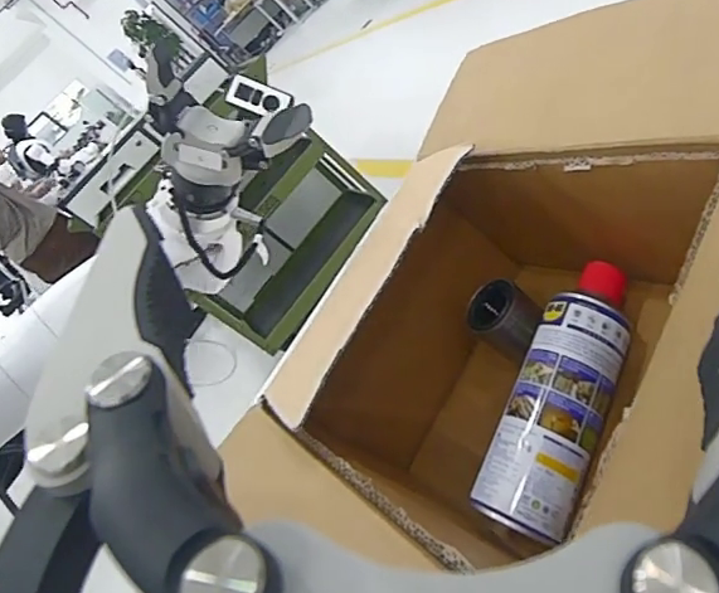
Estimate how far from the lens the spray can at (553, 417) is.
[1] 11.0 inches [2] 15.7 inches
[2]

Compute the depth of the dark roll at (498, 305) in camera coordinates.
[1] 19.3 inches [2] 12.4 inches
[1]

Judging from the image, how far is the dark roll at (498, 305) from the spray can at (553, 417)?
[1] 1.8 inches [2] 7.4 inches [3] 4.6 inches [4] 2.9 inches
[3]

